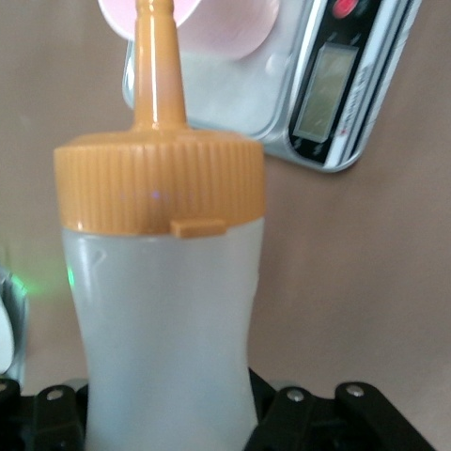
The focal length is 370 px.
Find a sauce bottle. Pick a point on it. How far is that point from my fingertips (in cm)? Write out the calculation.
Where the fingertips would meet: at (189, 359), depth: about 16.4 cm
Sauce bottle: at (162, 310), depth: about 8.3 cm
Forward = object depth - fingertip depth = 8.3 - 16.4 = -8.1 cm
Right of the fingertips: about -0.1 cm
Down from the fingertips: about -4.1 cm
Total distance = sqrt(forward^2 + right^2 + down^2) = sqrt((-8.1)^2 + (-0.1)^2 + (-4.1)^2) = 9.1 cm
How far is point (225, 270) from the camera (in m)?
0.086
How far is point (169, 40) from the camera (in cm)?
9.0
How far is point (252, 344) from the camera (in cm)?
31.0
